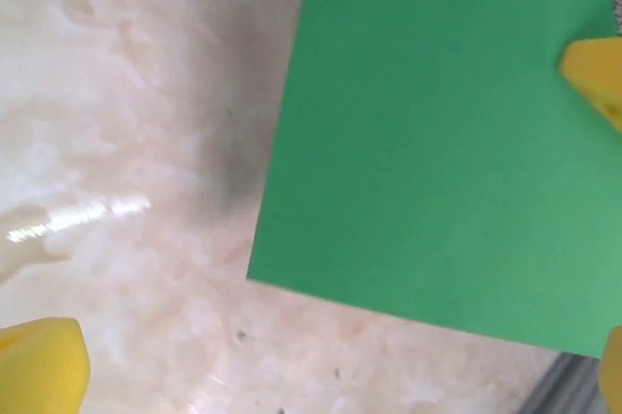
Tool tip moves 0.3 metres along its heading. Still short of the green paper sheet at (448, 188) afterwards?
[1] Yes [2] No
2
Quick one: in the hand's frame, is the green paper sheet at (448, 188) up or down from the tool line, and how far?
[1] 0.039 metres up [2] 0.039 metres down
2
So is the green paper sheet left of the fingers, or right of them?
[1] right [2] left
1
